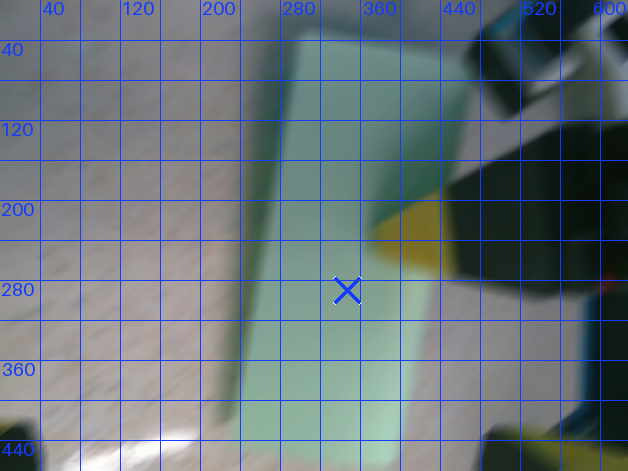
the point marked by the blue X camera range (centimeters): 21
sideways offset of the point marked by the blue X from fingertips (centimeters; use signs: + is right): +4
